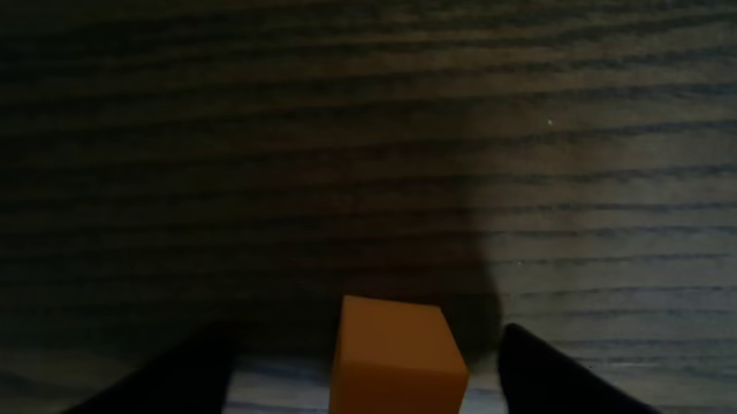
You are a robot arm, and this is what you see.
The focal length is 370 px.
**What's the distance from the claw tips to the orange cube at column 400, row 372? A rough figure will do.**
3 centimetres

